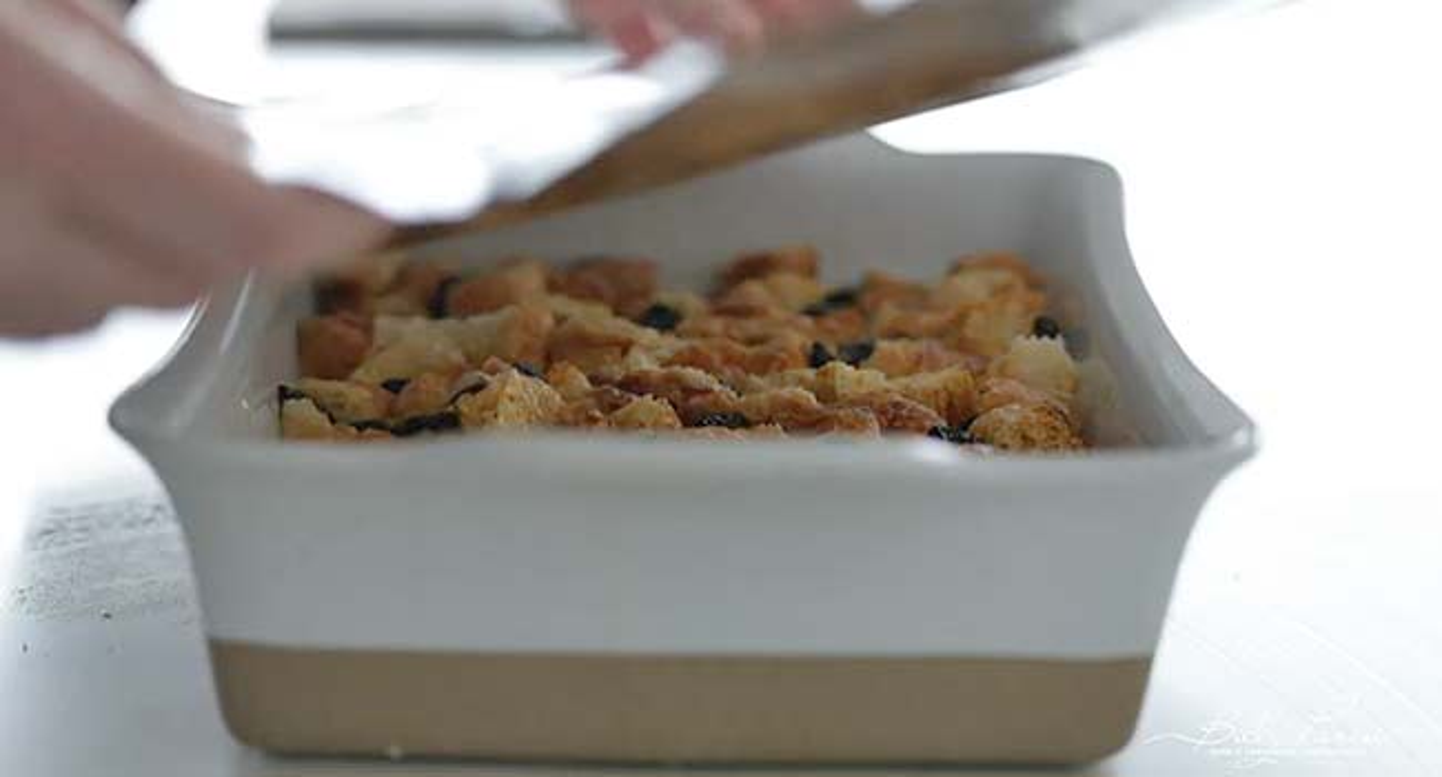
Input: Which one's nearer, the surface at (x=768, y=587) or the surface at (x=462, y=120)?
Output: The surface at (x=768, y=587)
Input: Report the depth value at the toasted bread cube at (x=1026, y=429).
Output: 94.9 cm
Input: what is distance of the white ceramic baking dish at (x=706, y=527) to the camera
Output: 82.9 cm
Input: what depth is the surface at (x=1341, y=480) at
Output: 107.7 cm
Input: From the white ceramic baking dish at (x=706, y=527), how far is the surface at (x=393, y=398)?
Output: 18.1 cm
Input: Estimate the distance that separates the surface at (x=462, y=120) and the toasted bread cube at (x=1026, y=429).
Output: 15.4 cm
